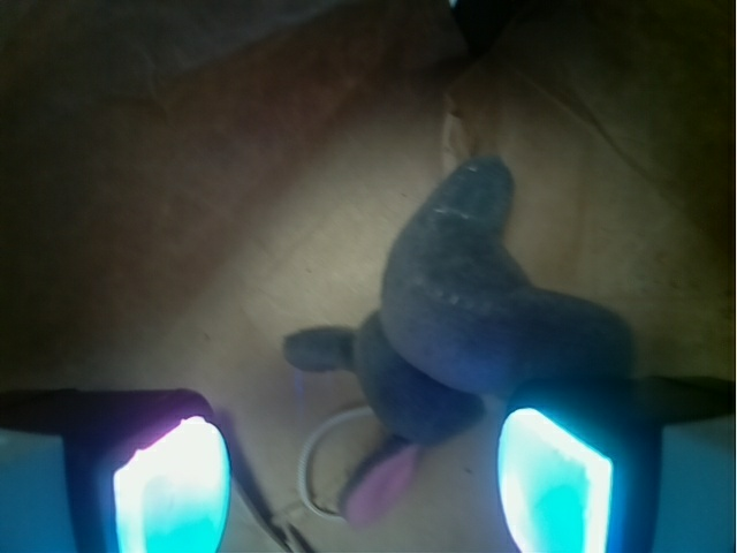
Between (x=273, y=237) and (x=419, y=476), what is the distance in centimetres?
7.7

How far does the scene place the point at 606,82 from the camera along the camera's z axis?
9.2 centimetres

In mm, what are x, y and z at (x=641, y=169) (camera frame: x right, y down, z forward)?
(75, -29, 92)

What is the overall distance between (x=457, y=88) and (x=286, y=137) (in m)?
0.048

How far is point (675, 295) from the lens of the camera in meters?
0.090

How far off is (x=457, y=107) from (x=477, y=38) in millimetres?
19

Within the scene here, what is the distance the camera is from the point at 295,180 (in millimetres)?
105

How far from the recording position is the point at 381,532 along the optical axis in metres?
0.103

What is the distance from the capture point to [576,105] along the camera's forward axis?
95 mm

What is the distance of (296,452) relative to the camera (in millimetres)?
105

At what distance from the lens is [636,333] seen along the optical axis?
0.302 ft

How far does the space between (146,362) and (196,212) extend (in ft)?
0.155

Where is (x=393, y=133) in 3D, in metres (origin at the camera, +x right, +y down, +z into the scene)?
(0.012, -0.040, 0.102)

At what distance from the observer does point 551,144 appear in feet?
0.314
